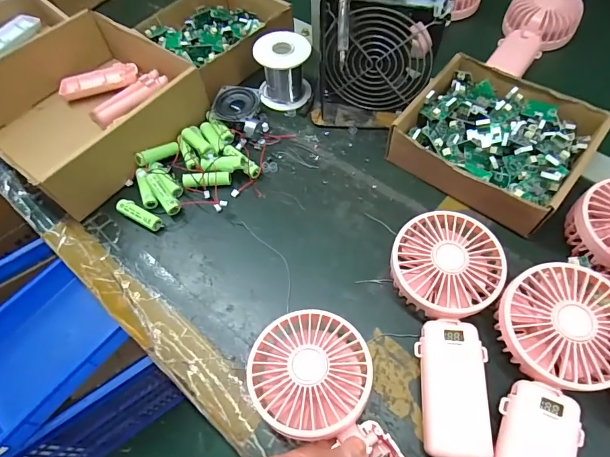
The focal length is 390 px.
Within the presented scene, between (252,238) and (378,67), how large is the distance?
8.71 inches

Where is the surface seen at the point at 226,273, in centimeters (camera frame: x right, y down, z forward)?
(-7.4, 4.3, 36.6)

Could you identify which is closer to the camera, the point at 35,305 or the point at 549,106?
the point at 549,106

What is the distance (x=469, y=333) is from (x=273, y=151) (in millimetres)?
273

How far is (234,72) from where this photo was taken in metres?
0.477

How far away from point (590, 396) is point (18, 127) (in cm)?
64.3

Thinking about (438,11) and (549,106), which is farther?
(549,106)

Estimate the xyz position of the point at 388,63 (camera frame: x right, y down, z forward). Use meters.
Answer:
(0.086, -0.171, 0.399)

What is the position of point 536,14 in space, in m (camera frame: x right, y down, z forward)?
(0.290, -0.269, 0.485)

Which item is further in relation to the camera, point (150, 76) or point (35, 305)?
point (35, 305)

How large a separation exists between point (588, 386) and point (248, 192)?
327mm

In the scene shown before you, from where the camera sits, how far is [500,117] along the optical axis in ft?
1.305

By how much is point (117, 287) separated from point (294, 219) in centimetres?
17.9

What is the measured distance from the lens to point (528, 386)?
0.898ft

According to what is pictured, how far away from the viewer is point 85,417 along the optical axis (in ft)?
2.398

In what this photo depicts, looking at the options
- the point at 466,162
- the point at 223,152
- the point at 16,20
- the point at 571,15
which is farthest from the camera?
the point at 16,20

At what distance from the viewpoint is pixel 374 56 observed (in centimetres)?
39.7

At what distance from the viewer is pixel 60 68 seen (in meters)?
0.502

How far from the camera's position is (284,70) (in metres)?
0.440

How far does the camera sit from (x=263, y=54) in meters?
0.424

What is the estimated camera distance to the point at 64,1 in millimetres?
563

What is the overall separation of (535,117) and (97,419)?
2.947 feet

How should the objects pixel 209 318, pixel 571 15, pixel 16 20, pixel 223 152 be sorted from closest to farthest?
pixel 209 318, pixel 223 152, pixel 571 15, pixel 16 20
